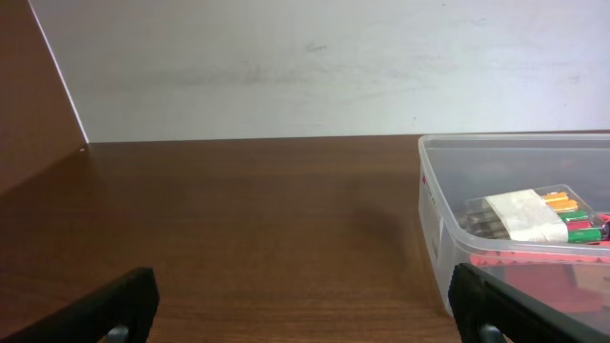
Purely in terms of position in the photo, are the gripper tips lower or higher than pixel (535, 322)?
higher
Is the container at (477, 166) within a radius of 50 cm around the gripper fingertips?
yes
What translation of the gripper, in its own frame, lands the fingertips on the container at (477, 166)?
right: 20.1 cm / down: 8.0 cm / forward: 25.7 cm
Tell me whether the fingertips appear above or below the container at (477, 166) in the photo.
below
